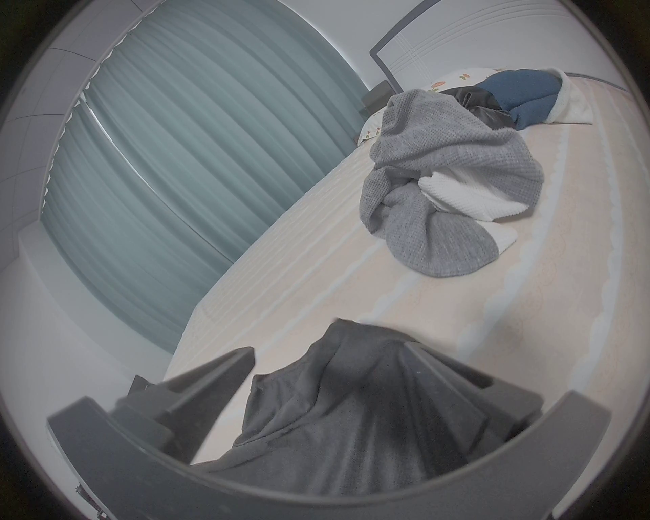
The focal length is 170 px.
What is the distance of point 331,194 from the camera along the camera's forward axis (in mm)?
568

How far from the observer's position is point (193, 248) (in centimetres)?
123.3

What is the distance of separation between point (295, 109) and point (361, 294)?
135.3 centimetres

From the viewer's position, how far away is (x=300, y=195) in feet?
4.02

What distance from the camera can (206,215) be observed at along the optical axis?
115.0cm

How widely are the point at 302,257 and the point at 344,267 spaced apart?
0.488ft

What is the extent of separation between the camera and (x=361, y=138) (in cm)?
93.5

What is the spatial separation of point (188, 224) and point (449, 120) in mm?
1573

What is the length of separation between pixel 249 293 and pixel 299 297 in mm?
262

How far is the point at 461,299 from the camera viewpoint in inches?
4.36

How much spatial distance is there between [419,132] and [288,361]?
293 millimetres

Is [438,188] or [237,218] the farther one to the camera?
[237,218]

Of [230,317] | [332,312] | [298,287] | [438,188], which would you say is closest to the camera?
[438,188]

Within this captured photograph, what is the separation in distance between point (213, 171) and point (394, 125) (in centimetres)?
130.9

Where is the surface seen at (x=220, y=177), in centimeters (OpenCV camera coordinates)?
(-74.2, -58.5, 106.4)

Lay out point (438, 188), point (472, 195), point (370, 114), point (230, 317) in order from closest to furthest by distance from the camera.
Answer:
point (472, 195) → point (438, 188) → point (230, 317) → point (370, 114)

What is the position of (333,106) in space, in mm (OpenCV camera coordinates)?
(66, -1123, 1024)

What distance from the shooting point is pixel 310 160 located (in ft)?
3.75

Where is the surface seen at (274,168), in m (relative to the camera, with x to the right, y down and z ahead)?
(-0.349, -0.642, 1.118)

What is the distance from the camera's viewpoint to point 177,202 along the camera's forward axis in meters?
1.06

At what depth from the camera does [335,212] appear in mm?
420

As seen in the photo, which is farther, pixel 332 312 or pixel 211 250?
pixel 211 250

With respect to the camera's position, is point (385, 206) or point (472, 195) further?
point (385, 206)
